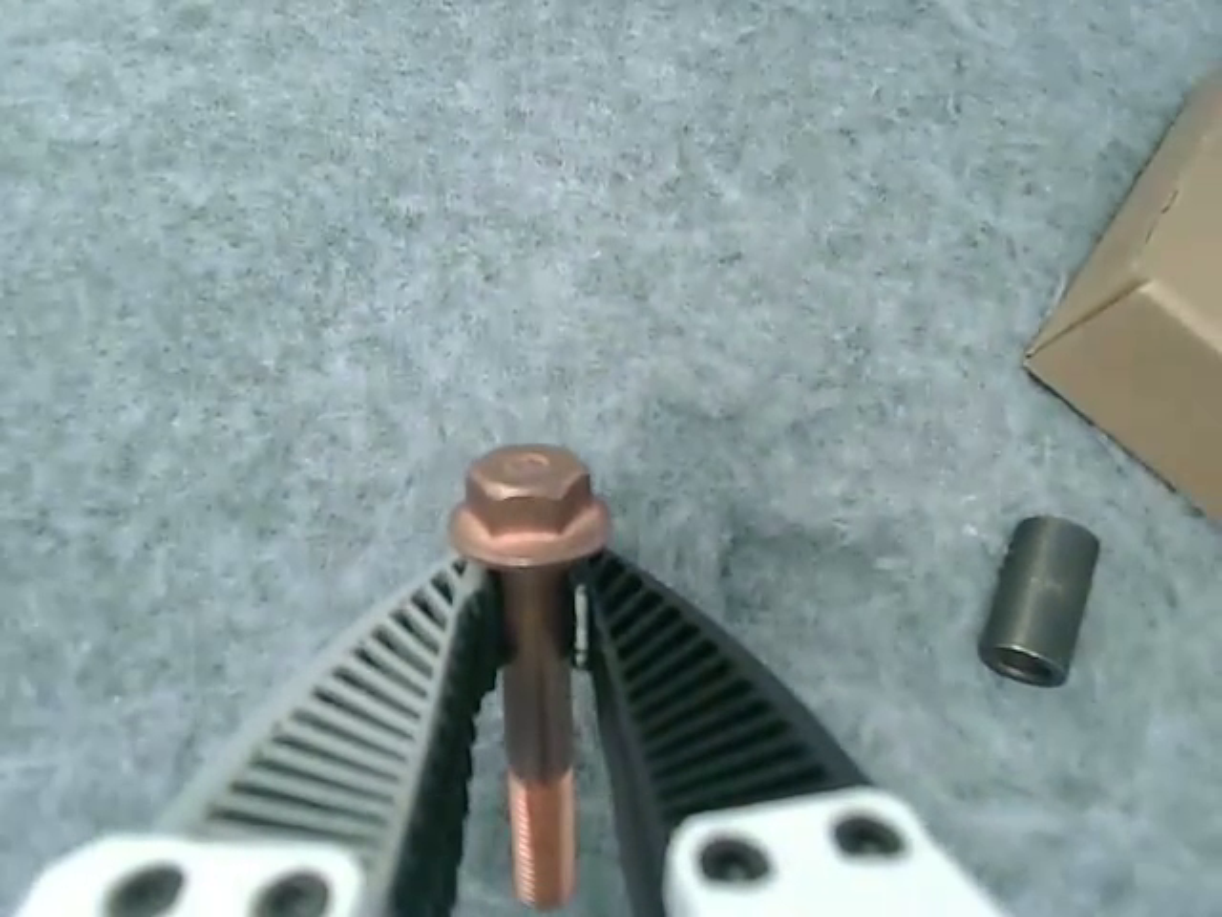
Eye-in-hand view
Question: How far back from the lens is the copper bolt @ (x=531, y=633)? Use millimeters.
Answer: ~120 mm

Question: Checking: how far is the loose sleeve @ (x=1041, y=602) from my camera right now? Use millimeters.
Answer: ~188 mm

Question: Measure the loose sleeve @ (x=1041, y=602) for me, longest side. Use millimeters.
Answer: ~39 mm

